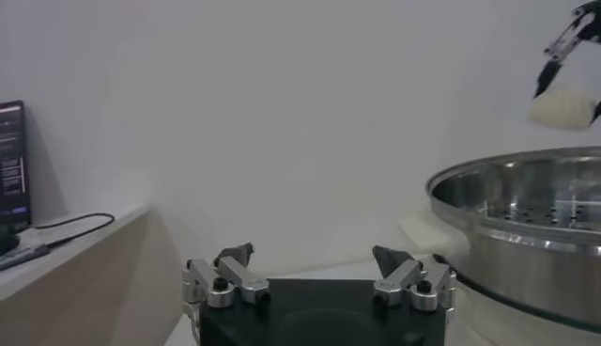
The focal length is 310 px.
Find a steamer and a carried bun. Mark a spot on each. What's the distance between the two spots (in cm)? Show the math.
Steamer: at (525, 226), depth ~ 22.9 cm
Carried bun: at (560, 106), depth ~ 37.5 cm
Gap in the image plane ~ 19.3 cm
Depth gap = 37.5 - 22.9 = 14.6 cm
Straight-line distance = sqrt(gap in the image plane**2 + depth gap**2) = sqrt(19.3**2 + 14.6**2) = 24.2 cm
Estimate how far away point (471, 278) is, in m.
0.283
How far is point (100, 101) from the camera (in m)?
0.645
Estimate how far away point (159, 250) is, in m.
0.687
